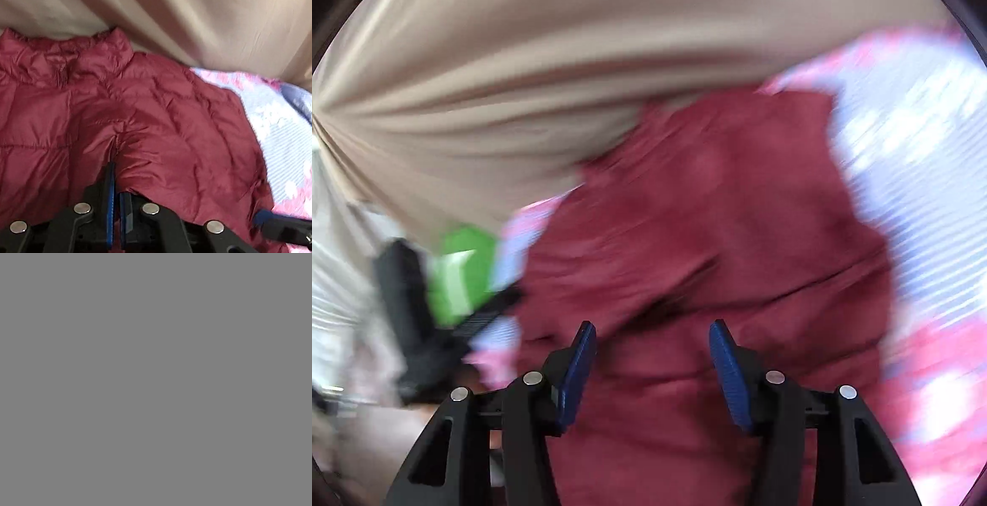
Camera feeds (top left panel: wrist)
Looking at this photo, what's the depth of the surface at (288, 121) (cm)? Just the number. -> 40.2
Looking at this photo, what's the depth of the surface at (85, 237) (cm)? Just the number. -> 6.6
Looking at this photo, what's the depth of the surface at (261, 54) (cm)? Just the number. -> 41.0
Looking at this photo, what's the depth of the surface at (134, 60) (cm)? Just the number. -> 28.2
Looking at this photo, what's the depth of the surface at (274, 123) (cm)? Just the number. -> 38.6
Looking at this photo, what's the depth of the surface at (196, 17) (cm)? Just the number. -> 28.2
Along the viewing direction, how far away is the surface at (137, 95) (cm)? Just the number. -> 23.7
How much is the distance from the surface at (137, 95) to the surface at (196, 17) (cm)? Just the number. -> 16.0
